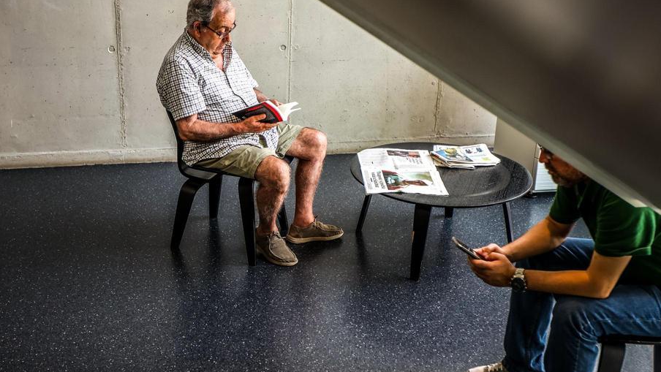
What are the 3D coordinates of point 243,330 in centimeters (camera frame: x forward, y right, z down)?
(271, -34, 57)

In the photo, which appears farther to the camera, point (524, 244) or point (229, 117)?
point (229, 117)

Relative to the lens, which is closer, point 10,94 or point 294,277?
point 294,277

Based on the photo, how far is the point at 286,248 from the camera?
3312 mm

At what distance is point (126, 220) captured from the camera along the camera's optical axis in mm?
3742

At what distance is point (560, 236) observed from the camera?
2161 mm

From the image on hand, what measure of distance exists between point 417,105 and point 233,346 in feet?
9.53

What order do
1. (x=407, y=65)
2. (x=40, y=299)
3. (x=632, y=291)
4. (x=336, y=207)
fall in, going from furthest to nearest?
(x=407, y=65) → (x=336, y=207) → (x=40, y=299) → (x=632, y=291)

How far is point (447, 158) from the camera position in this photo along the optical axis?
3.53m

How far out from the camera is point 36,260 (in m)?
3.25

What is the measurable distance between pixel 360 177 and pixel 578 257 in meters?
1.24

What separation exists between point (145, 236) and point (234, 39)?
5.33 feet

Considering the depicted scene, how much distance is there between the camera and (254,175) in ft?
10.4

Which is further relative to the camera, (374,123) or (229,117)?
(374,123)

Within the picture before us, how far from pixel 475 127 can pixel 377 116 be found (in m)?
0.83

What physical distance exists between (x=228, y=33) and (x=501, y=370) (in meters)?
1.93

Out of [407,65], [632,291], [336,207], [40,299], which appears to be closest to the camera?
[632,291]

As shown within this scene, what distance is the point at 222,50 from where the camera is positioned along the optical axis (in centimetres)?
329

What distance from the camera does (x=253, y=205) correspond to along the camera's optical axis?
10.4ft

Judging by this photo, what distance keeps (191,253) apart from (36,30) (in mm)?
1867

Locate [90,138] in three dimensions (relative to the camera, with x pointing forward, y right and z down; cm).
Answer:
(448, -156, -31)

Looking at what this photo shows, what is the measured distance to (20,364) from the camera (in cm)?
245

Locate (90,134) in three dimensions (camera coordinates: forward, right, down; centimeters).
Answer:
(447, -155, -34)
